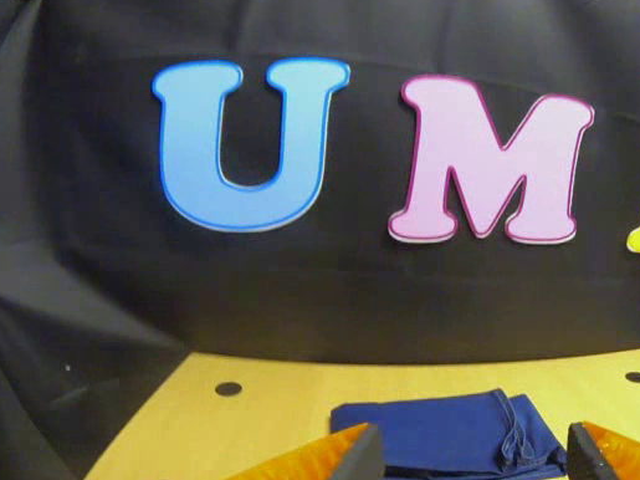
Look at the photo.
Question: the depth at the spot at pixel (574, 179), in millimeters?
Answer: 547

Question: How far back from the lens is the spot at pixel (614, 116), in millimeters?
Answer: 491

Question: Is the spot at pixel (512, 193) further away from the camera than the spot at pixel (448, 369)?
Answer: No

